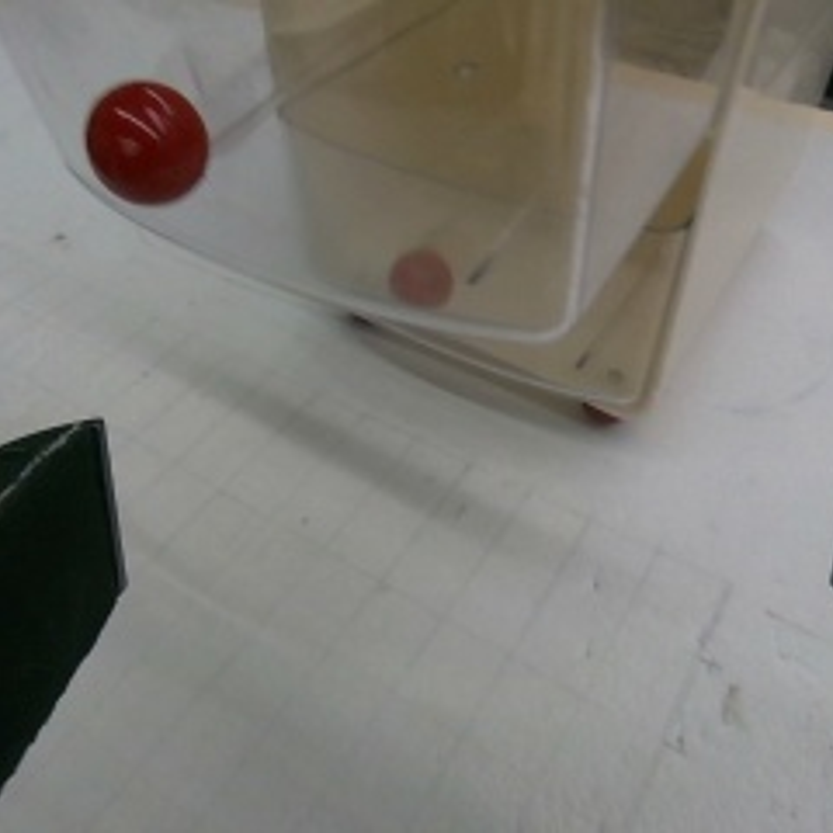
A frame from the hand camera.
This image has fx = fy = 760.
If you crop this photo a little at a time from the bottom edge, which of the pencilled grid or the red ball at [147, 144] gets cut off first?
the pencilled grid

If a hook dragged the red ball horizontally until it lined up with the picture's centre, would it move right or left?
right

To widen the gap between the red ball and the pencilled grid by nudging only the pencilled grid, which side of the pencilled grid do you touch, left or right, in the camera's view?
left

